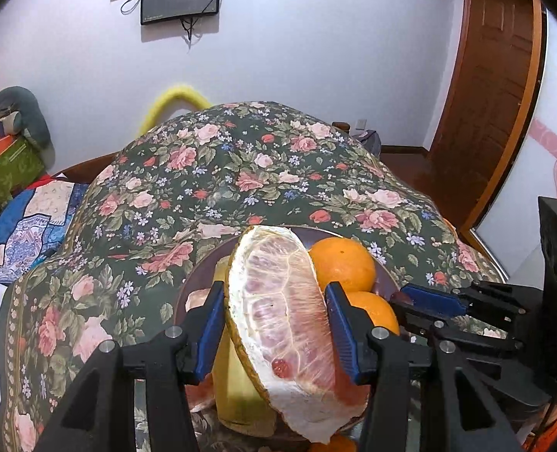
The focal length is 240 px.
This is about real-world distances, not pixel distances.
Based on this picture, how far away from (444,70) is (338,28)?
115.3cm

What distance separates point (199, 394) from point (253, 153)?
413 mm

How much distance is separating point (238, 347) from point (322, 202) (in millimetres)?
268

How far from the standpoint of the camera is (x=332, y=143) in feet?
1.63

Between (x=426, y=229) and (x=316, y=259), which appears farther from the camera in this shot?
(x=426, y=229)

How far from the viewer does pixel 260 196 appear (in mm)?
358

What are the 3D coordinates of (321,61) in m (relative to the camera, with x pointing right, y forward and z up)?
(0.261, 1.168, 0.999)

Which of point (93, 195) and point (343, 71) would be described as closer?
point (93, 195)

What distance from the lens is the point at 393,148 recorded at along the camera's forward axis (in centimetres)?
183.8

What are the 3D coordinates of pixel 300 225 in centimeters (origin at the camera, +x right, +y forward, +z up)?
(2.6, 28.1, 0.1)

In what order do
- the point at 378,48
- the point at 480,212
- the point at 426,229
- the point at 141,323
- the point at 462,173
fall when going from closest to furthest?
the point at 141,323
the point at 426,229
the point at 480,212
the point at 378,48
the point at 462,173

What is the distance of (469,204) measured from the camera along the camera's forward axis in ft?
4.71

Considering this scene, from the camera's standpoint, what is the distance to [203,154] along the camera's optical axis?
1.401ft

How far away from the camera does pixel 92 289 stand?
0.578 feet

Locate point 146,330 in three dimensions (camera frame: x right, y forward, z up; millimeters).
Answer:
(-108, 159, -85)

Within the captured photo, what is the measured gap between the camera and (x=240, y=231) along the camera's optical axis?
0.29 metres

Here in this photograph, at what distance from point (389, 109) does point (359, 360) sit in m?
1.95

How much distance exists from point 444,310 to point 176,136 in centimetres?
53.1

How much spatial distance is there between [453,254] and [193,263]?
1.050ft

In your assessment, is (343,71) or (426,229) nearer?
(426,229)

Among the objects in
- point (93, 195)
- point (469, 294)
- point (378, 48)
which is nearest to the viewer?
point (469, 294)

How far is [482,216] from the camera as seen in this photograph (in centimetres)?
96.6

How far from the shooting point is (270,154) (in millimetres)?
451
